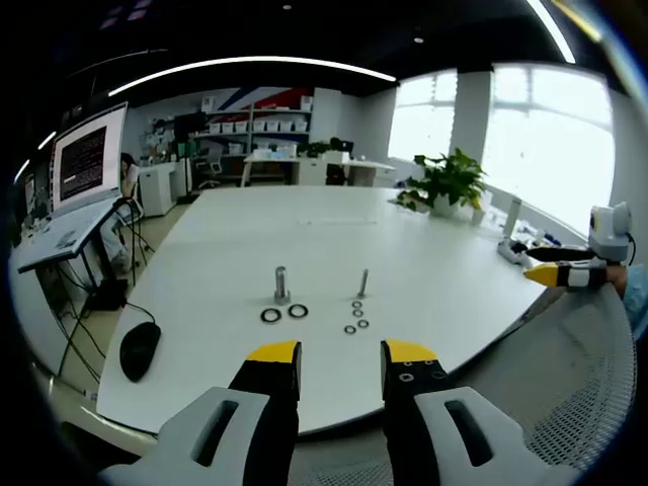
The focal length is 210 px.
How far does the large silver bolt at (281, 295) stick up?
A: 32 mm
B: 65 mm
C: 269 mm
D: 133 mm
B

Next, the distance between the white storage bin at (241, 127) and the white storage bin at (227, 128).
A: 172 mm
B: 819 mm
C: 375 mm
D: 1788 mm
C

